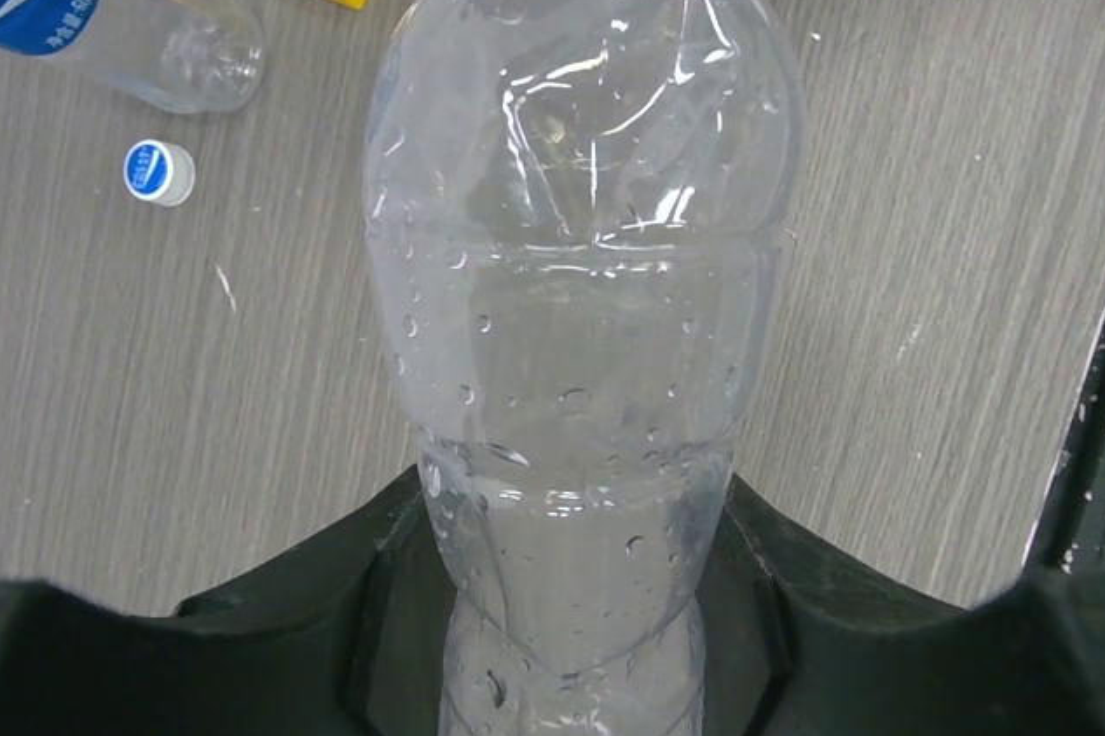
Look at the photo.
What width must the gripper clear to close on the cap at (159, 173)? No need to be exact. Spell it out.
thirty-four millimetres
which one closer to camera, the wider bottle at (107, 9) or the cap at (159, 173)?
the wider bottle
